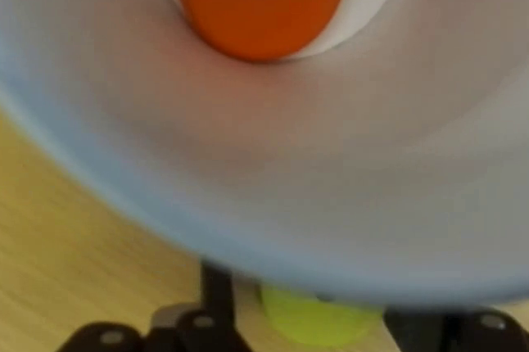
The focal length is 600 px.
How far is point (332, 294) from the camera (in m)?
0.053
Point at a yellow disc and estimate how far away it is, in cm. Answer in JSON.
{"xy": [317, 322], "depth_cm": 16.9}
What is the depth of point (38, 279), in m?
0.171
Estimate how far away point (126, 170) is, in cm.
5.1
